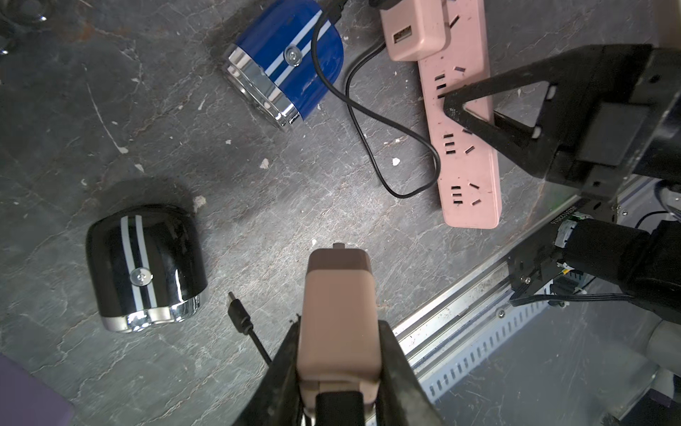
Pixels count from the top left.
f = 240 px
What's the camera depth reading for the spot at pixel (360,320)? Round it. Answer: It's about 8 centimetres away.
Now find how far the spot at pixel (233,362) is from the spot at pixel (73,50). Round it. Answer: About 22 centimetres apart.
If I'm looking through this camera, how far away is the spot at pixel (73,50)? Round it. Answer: I'd estimate 13 centimetres.
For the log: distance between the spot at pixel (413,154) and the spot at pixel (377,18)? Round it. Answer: They're about 10 centimetres apart.
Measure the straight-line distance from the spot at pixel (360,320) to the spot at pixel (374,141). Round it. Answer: Straight line: 15 centimetres.
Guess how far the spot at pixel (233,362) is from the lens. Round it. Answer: Close to 20 centimetres.
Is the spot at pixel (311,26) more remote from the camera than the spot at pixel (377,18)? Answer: no
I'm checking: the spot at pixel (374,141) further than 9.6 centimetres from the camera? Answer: yes
